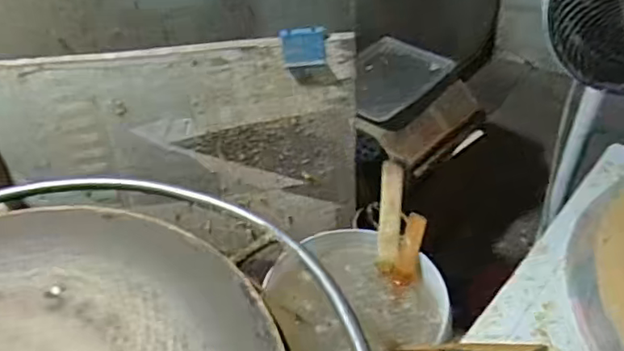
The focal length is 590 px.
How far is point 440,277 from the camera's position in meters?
0.910

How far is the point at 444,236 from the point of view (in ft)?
6.345

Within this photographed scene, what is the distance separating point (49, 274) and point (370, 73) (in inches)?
40.44

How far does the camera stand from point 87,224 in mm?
770

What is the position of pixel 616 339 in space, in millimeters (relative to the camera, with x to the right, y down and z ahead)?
(423, 229, 816)

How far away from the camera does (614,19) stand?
0.948 metres

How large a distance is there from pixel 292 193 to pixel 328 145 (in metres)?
0.117

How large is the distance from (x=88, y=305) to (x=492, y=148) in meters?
1.602

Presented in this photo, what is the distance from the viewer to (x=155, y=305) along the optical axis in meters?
0.671

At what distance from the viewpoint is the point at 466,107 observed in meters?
1.511

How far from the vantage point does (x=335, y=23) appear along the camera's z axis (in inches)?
67.80

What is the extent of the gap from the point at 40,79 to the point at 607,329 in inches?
36.17

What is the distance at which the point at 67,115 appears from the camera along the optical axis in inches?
37.76

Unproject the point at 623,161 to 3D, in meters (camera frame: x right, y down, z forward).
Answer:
(0.580, -0.022, 1.126)

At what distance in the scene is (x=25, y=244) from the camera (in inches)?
29.39

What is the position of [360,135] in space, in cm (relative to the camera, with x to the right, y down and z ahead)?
(10.2, -8.1, 127.6)

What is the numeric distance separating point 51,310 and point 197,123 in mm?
420

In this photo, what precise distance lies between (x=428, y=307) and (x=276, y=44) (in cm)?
46.7
